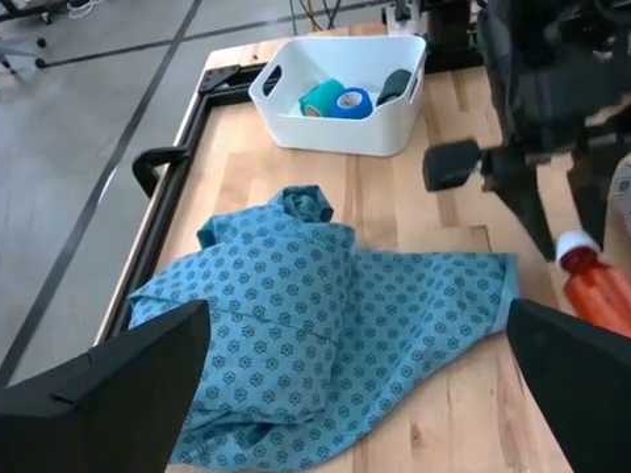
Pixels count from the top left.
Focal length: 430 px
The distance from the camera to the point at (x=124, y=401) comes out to 7 cm.
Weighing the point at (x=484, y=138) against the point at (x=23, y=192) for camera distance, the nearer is the point at (x=484, y=138).
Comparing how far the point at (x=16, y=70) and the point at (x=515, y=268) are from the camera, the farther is the point at (x=16, y=70).
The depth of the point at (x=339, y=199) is 48 cm.
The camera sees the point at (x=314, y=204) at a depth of 38 cm.
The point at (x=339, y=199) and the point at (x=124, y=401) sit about 42 cm from each other.
